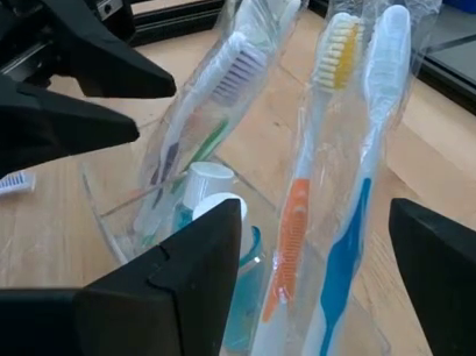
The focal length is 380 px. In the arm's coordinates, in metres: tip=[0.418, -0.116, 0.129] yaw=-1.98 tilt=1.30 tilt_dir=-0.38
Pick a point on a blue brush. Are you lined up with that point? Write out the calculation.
Blue brush: at (348, 242)
Going straight down, the gripper lands at: (319, 311)
Offset right in the image ≈ 0.012 m
Offset up in the image ≈ 0.011 m
Image right, in the arm's axes = (cos(yaw), sin(yaw)) = (cos(-1.98), sin(-1.98)) = (-0.398, -0.917)
Image up, in the arm's axes = (-sin(yaw), cos(yaw)) = (0.917, -0.398)
Move = offset right · image right + offset up · image up = 0.012 · (-0.398, -0.917) + 0.011 · (0.917, -0.398) = (0.005, -0.015) m
New position = tip + move = (0.418, -0.116) + (0.005, -0.015) = (0.423, -0.131) m
Distance to move = √(0.005² + (-0.015)²) = 0.016 m
Lined up (within 0.02 m)? 0.016 < 0.02, so yes
